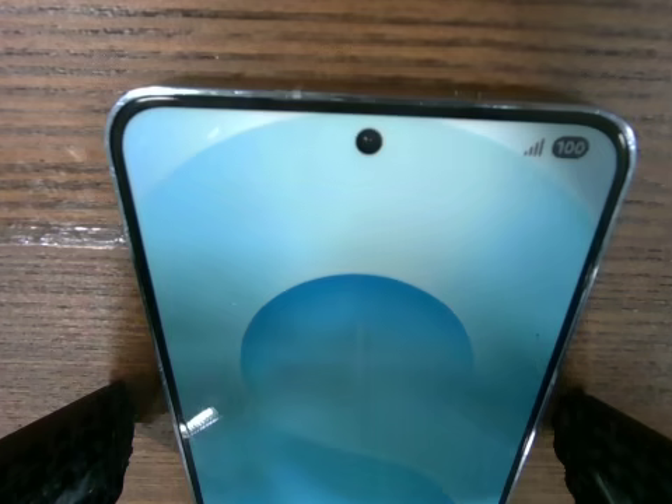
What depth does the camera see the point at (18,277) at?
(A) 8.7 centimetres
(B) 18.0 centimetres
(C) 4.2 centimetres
A
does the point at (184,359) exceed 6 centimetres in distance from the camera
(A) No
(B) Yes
B
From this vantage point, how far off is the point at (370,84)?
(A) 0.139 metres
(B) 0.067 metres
B
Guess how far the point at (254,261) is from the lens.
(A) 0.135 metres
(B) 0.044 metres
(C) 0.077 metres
C
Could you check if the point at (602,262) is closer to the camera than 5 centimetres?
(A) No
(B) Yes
A
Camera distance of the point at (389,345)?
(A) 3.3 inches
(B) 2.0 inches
A
